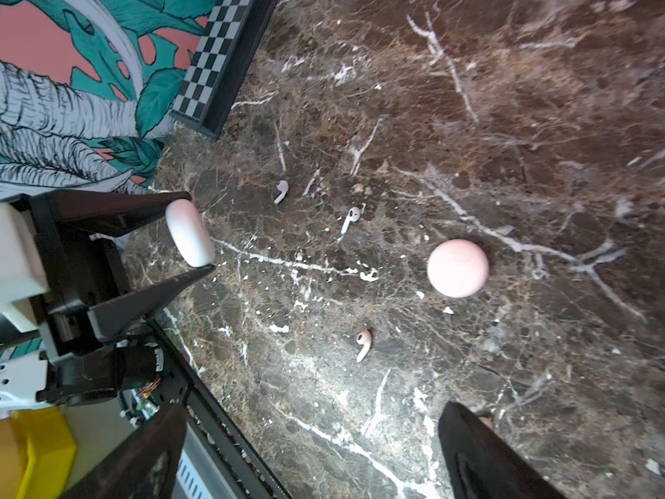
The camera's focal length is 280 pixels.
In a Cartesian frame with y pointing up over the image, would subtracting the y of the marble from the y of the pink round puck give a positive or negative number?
negative
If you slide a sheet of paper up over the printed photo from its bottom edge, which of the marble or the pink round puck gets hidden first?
the pink round puck
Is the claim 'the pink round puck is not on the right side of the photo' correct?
no
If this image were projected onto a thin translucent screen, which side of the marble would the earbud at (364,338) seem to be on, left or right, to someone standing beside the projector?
left
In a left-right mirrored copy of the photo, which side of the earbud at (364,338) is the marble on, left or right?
left
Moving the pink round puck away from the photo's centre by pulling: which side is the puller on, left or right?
right
